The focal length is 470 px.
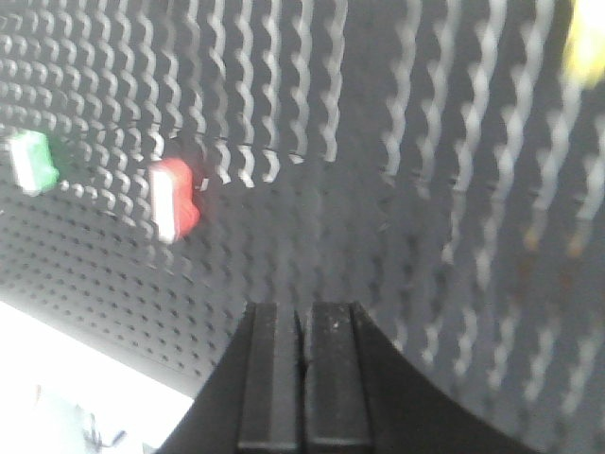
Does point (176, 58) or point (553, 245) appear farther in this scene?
point (176, 58)

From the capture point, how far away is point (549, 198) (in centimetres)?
18.2

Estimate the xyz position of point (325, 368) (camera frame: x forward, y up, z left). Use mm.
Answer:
(81, -27, -4)

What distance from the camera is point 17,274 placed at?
41.6 cm

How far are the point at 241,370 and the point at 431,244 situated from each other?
5.79 inches

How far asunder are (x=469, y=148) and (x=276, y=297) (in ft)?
0.449

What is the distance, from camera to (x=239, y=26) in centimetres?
22.6

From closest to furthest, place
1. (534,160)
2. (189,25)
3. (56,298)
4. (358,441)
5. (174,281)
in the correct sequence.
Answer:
1. (358,441)
2. (534,160)
3. (189,25)
4. (174,281)
5. (56,298)

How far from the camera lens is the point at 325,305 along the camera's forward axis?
0.334ft

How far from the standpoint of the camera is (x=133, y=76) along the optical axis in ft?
0.885

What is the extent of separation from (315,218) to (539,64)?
118mm

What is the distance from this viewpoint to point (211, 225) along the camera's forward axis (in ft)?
0.906

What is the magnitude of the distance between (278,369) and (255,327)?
0.015 meters

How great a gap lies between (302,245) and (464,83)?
0.112 metres

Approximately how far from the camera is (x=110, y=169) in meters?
0.306

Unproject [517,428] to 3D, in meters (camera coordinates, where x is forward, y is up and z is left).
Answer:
(0.222, -0.102, -0.101)

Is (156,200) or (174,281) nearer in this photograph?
(156,200)

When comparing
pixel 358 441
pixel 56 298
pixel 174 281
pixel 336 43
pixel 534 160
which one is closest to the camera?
pixel 358 441

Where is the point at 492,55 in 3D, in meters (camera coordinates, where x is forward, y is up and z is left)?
(0.176, 0.059, -0.071)

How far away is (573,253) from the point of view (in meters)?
0.185

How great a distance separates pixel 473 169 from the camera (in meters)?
0.192

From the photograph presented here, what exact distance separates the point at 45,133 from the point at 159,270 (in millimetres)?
124

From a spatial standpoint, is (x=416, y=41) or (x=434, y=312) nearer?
(x=416, y=41)
